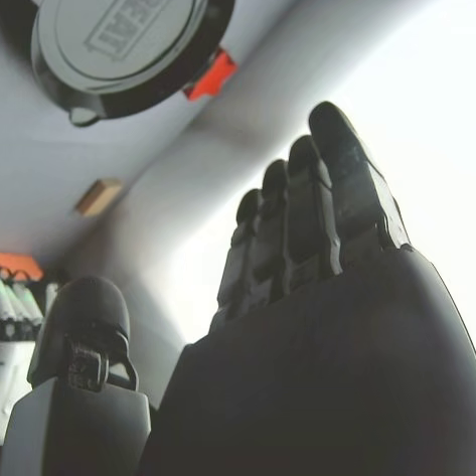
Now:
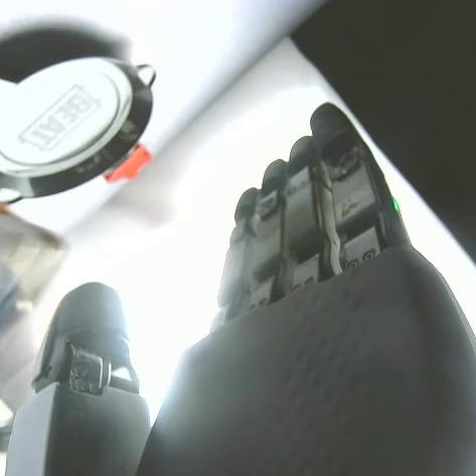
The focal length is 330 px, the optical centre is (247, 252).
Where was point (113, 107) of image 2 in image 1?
[188, 0]
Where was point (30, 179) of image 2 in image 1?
[102, 96]
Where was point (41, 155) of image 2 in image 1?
[114, 67]
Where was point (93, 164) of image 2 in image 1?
[170, 78]
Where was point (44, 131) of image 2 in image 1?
[113, 35]
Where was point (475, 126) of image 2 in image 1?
out of view
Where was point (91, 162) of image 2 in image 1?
[167, 75]
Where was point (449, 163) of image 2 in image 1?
out of view
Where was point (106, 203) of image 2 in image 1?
[188, 125]
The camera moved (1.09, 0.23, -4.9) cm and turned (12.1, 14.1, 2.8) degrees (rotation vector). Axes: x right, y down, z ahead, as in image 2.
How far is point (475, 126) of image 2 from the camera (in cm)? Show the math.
Same point in image 1: out of view, so can't triangulate
Estimated depth: about 51.0 cm
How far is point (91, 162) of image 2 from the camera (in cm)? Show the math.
Same point in image 1: (167, 75)
Lens distortion: small
Corrected for the turn = (167, 75) rotated by (-12.1, -14.1, -2.8) degrees = (78, 151)
Parallax in x = 78 - 91 = -13 px
Pixels from centre = 78 - 247 = -169 px
Depth = (focal length * move right - pixels from centre * move ahead) / parallax = (330 * 1.09 - (-169) * (-4.9)) / (-13) = (359.7 - 828.1) / (-13) = -468.4 / (-13) = 36.0 cm
